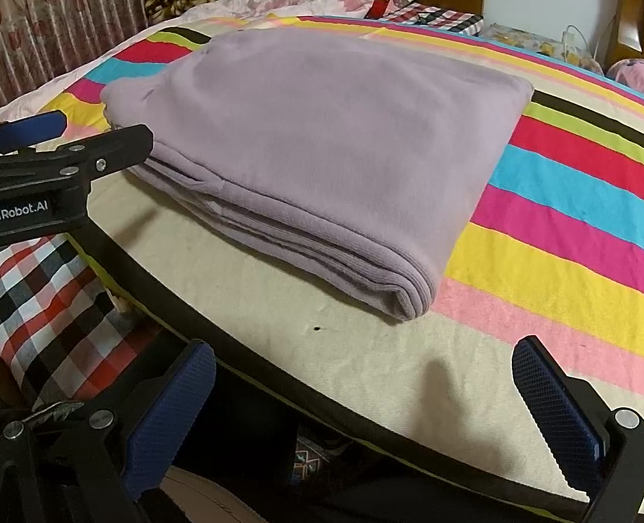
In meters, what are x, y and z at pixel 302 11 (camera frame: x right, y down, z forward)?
(-0.088, -0.823, 0.999)

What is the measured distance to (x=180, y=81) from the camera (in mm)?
262

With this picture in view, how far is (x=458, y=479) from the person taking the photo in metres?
0.12

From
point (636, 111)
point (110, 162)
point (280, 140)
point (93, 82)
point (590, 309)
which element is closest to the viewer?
point (110, 162)

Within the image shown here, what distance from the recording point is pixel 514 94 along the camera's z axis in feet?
0.83

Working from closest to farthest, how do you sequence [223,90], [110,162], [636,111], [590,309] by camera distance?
[110,162] → [590,309] → [223,90] → [636,111]

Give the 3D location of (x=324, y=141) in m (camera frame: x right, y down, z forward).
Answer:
(0.000, -0.065, 0.191)

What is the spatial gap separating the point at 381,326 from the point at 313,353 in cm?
3.3

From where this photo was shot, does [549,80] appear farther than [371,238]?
Yes

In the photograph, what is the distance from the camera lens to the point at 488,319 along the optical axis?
15.7 cm

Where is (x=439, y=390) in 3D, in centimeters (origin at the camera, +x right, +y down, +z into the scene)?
(4.8, 5.4, 13.8)

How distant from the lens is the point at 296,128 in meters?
0.20

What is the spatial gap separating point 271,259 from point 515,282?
5.10 inches

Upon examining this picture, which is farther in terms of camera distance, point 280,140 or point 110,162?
point 280,140

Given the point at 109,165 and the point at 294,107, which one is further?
the point at 294,107

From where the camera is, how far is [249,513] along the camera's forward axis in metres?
0.15

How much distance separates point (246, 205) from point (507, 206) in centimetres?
15.6

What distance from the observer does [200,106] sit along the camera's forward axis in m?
0.24

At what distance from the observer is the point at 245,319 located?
0.558 ft

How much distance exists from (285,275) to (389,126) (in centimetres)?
10.3

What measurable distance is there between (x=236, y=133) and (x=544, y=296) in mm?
196

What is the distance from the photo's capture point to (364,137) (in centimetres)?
19.2
